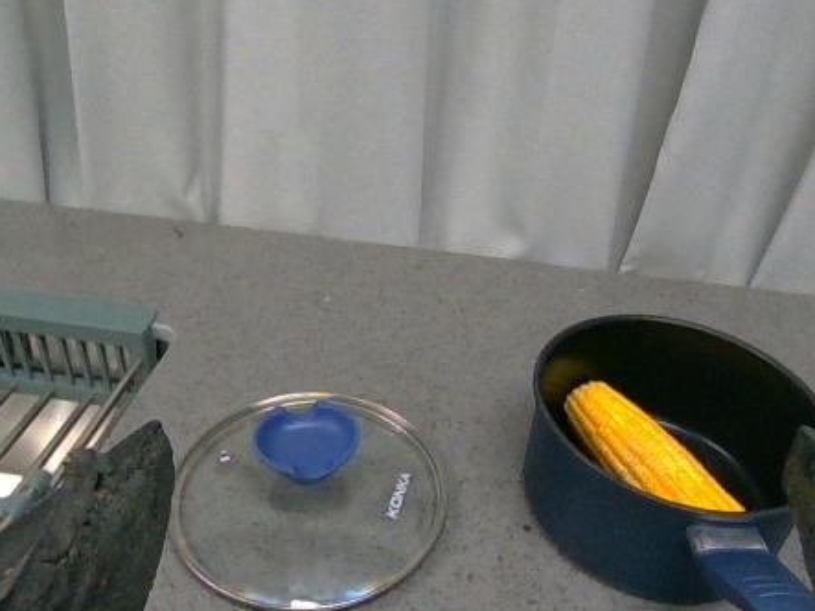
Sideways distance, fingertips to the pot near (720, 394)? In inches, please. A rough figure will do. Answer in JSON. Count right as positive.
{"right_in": 8}

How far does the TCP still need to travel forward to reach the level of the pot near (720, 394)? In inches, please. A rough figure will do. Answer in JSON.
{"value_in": 12}

